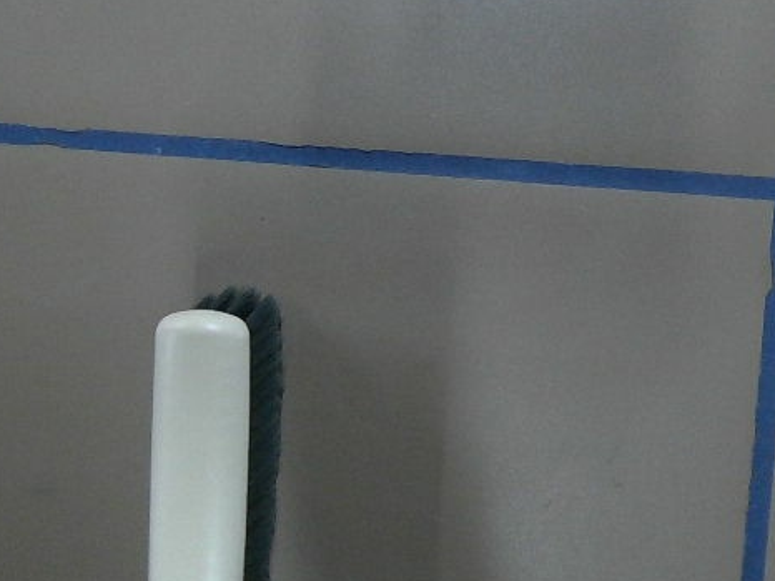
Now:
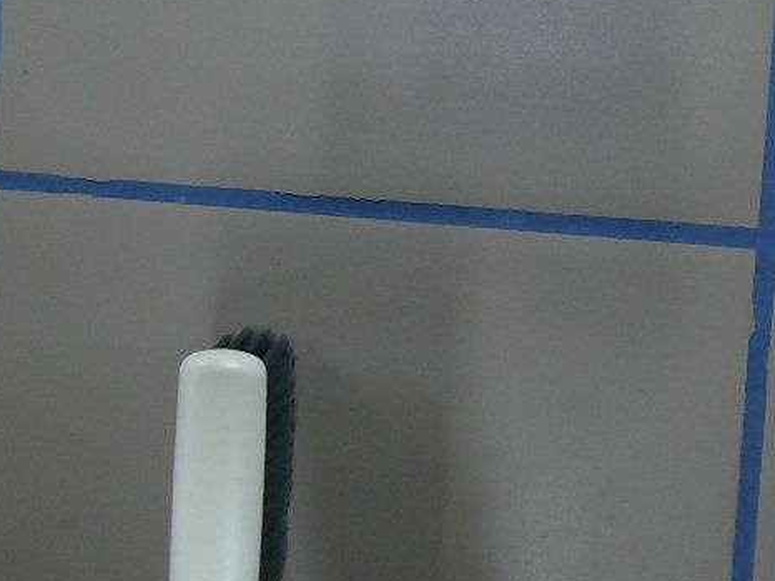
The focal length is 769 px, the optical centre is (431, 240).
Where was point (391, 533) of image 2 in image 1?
[385, 503]
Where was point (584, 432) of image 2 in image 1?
[590, 395]
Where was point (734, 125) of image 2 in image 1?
[753, 66]
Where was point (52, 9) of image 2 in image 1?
out of view
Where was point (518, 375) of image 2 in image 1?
[519, 336]
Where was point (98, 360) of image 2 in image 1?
[72, 323]
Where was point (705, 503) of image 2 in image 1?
[718, 470]
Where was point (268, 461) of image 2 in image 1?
[254, 429]
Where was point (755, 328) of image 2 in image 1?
[773, 285]
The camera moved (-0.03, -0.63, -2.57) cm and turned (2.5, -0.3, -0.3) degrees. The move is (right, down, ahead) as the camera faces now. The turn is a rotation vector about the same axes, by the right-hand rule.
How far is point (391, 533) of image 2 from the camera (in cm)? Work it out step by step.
Match in image 1: (385, 503)
Lens distortion: small
Without the rotation = (385, 503) rotated by (-2.5, 0.3, 0.3) degrees = (387, 541)
Parallax in y = 541 − 533 = 8 px, too small to triangulate
Depth ≈ 37.8 cm
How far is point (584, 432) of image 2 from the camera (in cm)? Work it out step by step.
Match in image 1: (590, 395)
Lens distortion: small
Without the rotation = (590, 395) rotated by (-2.5, 0.3, 0.3) degrees = (595, 431)
Parallax in x = 595 − 584 = 11 px
Pixels from centre = 595 − 431 = 164 px
Depth = (focal length × move right − pixels from centre × move ahead) ÷ parallax = (769 × (-0.03) − 164 × (-2.57)) ÷ 11 = (-23.07 − (-421.48)) ÷ 11 = 398.41 ÷ 11 = 36.2 cm
